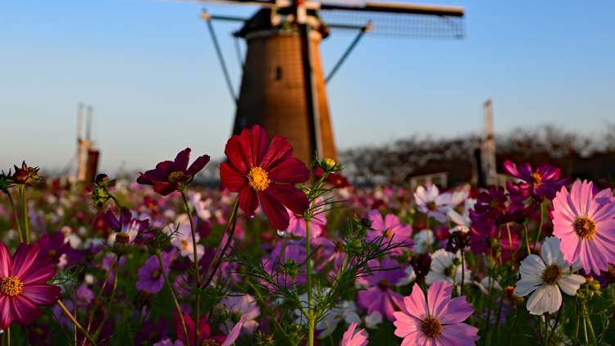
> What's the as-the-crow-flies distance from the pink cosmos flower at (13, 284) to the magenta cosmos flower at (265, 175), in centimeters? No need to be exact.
Around 22 centimetres
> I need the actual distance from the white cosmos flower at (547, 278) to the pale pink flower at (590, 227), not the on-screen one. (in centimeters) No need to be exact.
Around 7 centimetres
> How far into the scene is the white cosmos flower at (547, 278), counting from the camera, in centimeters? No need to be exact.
Around 69 centimetres
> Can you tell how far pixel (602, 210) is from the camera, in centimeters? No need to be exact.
Around 66 centimetres
